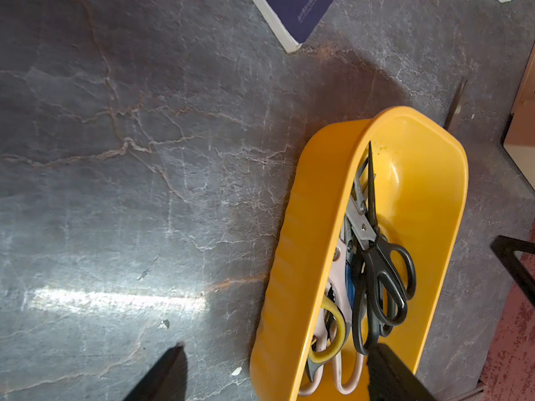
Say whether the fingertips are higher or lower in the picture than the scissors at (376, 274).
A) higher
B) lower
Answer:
B
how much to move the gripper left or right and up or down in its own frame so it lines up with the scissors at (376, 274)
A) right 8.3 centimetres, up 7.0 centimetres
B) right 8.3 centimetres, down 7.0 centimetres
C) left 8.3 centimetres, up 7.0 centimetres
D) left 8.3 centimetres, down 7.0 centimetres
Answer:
B
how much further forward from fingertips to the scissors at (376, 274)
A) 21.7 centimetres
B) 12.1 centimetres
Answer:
B
